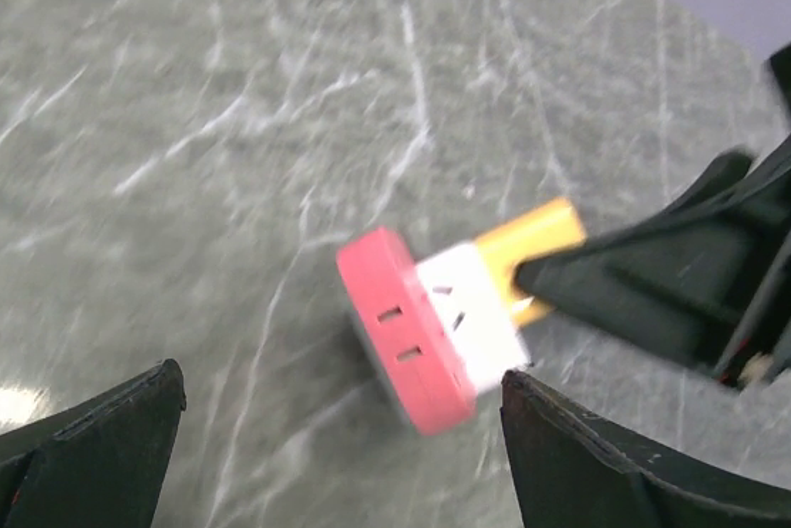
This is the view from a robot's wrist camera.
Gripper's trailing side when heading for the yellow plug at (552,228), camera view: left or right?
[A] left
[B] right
A
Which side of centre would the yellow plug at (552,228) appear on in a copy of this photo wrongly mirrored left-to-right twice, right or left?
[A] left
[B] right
B
